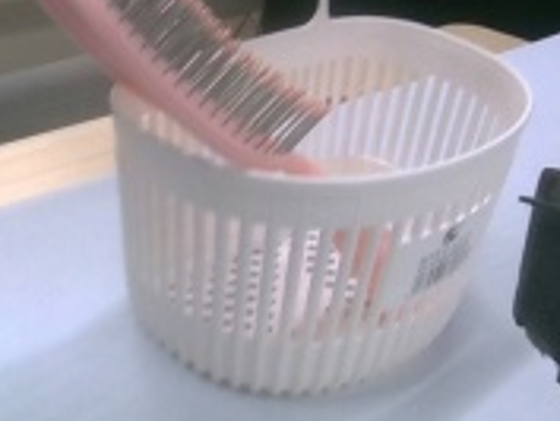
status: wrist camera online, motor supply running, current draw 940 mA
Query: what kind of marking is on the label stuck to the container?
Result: the label has a dark printed barcode on it.
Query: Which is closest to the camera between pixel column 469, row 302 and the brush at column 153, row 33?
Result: The brush at column 153, row 33
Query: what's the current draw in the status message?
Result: the current draw is 940 mA.
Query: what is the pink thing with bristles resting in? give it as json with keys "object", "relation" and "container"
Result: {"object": "pink brush", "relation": "in", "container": "white plastic basket"}
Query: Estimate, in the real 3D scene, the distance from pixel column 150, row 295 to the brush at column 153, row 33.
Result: 11.5 centimetres
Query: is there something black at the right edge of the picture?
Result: yes, part of a black object shows at the right edge.
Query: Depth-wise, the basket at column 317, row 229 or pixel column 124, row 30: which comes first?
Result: Pixel column 124, row 30
